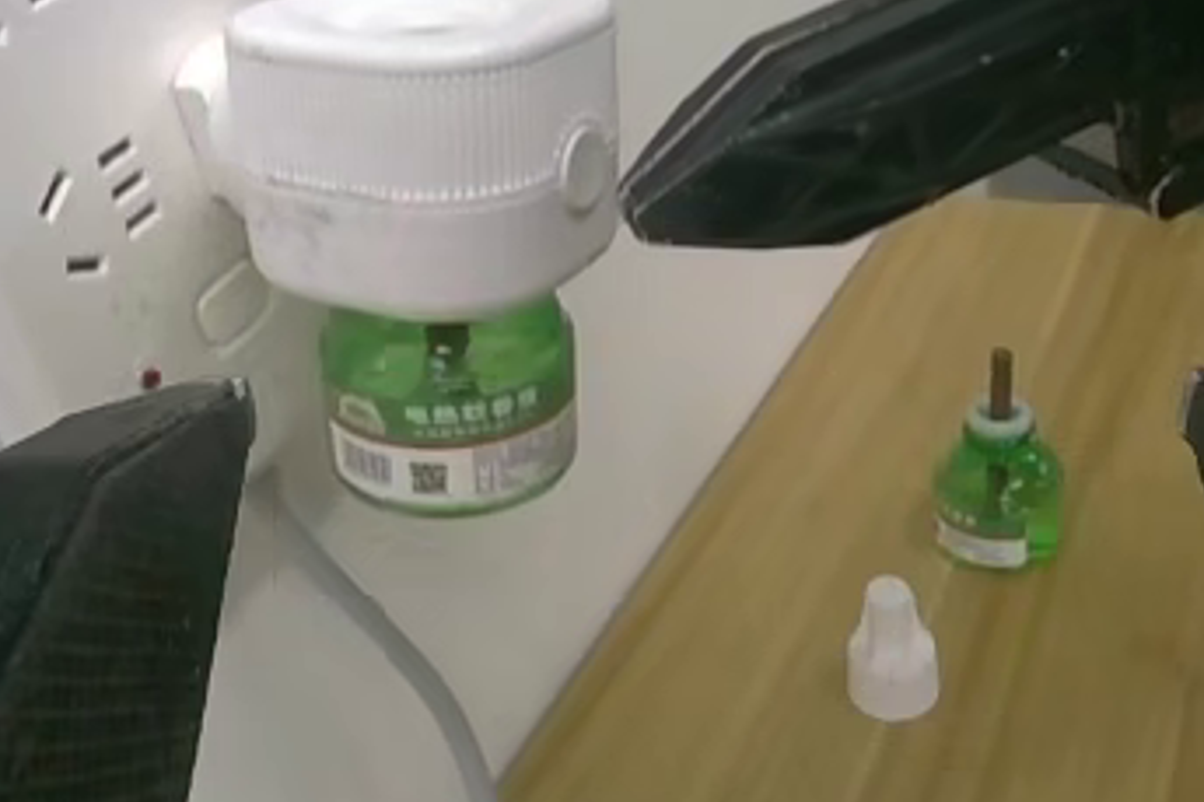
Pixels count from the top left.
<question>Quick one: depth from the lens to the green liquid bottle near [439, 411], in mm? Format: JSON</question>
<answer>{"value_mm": 220}</answer>
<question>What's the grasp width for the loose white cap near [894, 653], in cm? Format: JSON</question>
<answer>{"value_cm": 2.6}</answer>
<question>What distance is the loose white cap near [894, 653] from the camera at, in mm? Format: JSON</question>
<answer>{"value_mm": 411}</answer>
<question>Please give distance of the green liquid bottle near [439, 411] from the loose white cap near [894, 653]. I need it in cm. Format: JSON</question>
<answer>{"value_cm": 23.9}</answer>
